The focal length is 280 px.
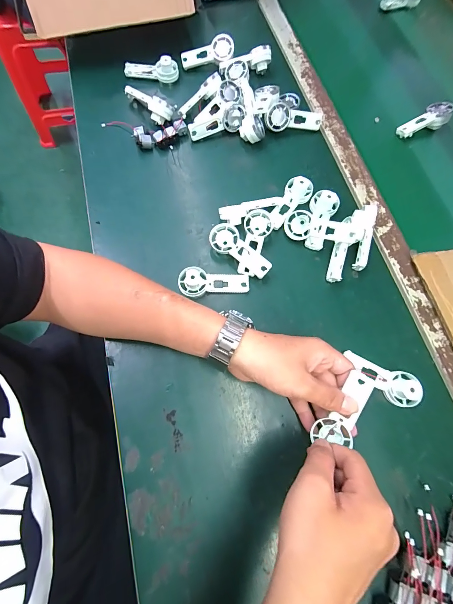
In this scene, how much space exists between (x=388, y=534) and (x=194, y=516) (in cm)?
18.5

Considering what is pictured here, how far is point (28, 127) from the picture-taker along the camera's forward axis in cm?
120.3

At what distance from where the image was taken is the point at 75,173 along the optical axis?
1.27 meters

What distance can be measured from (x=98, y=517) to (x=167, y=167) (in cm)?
50.0

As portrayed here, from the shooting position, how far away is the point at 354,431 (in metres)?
0.30

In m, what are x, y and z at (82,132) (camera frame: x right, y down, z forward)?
(-0.250, -0.294, 0.454)

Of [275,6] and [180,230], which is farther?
[275,6]

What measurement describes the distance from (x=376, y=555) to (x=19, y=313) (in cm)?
37.6

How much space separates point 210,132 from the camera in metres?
0.44

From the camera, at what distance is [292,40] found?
538 mm

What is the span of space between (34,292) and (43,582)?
0.854 ft

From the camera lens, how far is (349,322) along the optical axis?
37.3 cm

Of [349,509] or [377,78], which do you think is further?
[377,78]

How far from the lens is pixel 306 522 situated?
8.44 inches

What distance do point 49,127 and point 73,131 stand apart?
103mm

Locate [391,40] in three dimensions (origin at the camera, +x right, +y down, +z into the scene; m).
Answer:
(0.401, -0.642, 0.671)

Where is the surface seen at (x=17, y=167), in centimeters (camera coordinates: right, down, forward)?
(-101.7, -65.9, 126.7)

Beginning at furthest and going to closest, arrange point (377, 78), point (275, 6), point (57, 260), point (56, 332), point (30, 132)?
1. point (30, 132)
2. point (377, 78)
3. point (275, 6)
4. point (56, 332)
5. point (57, 260)

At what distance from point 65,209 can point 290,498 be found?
143.9 centimetres

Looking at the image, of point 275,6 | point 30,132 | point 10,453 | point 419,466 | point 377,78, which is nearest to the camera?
point 10,453

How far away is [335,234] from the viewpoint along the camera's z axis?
0.37 metres

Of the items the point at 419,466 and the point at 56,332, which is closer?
the point at 419,466

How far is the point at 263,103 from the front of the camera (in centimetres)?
42.0
